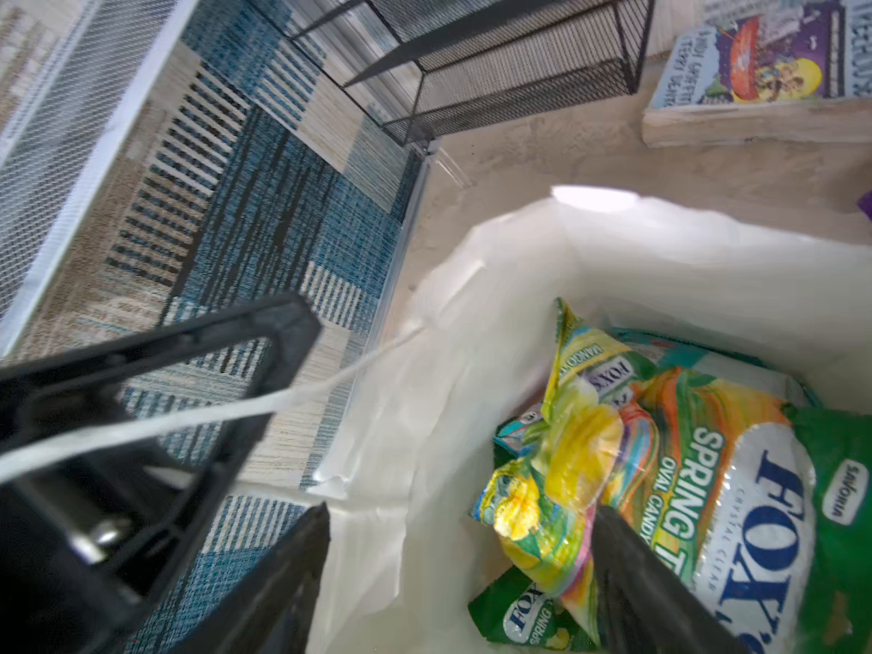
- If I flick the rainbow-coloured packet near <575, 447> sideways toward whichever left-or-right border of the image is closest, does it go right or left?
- right
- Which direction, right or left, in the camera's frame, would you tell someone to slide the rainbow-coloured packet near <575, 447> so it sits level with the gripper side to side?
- left
